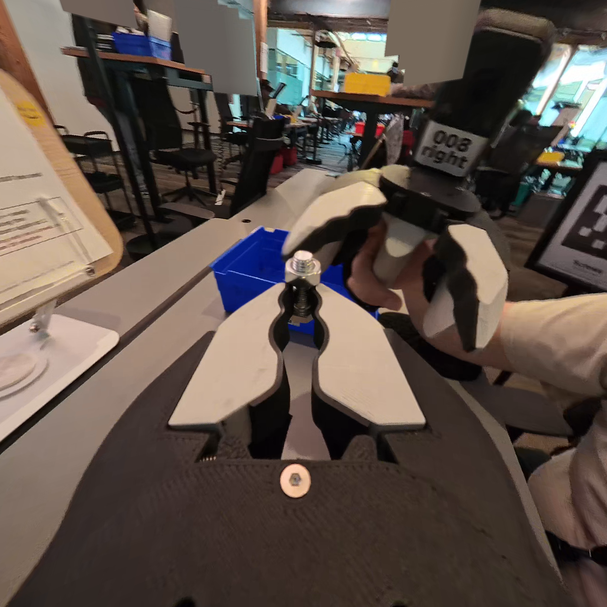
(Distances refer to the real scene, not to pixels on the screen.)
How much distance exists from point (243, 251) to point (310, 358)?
0.264 m

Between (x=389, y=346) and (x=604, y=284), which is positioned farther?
(x=604, y=284)

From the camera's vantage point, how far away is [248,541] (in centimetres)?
4.3

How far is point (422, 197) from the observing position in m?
0.167

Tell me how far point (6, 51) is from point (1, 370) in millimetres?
2849

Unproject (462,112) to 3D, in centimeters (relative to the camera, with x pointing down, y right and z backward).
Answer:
(-11.9, 9.9, -15.9)

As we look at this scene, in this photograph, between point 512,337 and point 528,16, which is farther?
point 512,337

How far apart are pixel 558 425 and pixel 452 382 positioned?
29.5cm

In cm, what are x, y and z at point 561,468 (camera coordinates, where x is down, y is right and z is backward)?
(23.7, 37.0, -36.6)

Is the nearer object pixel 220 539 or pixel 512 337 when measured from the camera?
pixel 220 539

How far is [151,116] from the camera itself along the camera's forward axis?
7.397ft

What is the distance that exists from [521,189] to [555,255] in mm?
4215

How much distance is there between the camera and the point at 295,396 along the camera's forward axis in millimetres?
366

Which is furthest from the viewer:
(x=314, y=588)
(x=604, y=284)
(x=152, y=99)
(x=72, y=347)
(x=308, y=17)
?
(x=308, y=17)

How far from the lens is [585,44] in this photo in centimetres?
438.2

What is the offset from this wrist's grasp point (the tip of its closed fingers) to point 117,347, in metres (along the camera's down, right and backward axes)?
(0.080, -0.296, -0.263)

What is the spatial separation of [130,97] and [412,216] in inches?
104.81

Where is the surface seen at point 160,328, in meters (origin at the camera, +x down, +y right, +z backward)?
(0.043, -0.250, -0.445)

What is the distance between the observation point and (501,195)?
1.934 meters

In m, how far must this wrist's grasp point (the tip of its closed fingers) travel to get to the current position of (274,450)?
0.247

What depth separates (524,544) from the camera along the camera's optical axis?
45mm

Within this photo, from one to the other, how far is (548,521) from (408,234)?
44.4 centimetres

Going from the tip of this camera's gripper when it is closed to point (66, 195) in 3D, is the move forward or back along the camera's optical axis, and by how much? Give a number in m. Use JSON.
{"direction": "forward", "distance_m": 0.170}

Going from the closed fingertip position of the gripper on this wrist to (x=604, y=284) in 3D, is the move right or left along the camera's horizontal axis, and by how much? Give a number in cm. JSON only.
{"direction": "right", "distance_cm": 75.4}

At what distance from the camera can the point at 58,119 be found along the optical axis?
3.464 m

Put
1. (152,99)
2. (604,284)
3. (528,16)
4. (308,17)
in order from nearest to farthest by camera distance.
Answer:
(528,16)
(604,284)
(152,99)
(308,17)

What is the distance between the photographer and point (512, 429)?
487mm
